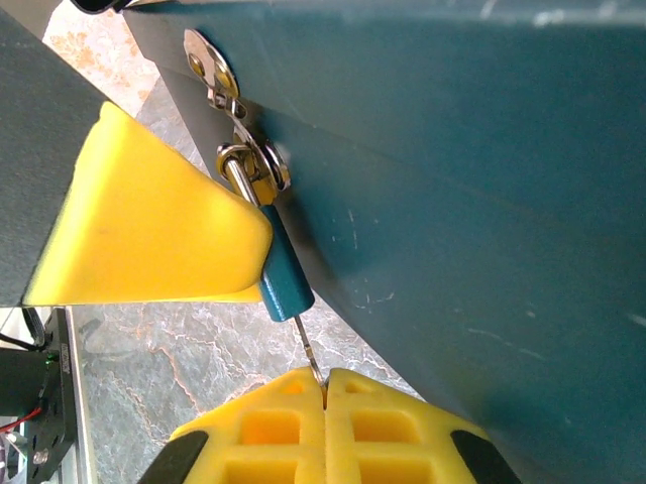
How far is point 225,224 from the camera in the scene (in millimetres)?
74

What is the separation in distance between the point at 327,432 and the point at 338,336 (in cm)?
12.7

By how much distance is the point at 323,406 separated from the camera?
2.84 inches

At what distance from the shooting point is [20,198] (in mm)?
60

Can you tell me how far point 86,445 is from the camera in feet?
1.051

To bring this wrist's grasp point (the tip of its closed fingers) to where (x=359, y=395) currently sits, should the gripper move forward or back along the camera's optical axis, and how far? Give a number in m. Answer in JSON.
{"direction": "back", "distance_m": 0.017}

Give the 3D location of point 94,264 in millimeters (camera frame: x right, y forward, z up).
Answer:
(-37, 62, -4)

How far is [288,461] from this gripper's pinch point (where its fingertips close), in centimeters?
3.5

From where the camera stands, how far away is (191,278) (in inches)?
2.83

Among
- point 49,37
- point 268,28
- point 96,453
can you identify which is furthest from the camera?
point 49,37

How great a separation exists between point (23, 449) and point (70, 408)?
7.6cm

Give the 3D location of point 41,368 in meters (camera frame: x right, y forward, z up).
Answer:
(-0.285, 0.390, -0.130)

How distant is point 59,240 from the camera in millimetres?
60

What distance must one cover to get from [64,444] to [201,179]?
38.3 cm

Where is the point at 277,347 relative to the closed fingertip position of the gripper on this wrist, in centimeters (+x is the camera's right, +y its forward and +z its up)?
(-2.8, 12.1, -2.4)

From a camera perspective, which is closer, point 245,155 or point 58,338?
point 245,155

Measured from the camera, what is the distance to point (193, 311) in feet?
0.928

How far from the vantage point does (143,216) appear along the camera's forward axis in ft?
0.214

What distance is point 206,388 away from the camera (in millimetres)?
242

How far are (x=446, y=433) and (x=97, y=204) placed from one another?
6.6cm

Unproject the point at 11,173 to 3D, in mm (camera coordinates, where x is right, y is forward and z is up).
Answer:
(-48, 60, 10)

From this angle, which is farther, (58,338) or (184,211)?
(58,338)

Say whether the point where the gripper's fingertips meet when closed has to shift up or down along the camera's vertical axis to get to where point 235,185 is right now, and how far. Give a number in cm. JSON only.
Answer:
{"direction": "up", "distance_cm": 4.6}

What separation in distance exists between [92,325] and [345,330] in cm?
33.1

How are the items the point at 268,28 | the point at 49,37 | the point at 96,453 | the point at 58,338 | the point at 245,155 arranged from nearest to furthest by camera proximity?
the point at 268,28, the point at 245,155, the point at 96,453, the point at 58,338, the point at 49,37

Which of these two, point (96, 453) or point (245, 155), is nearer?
point (245, 155)
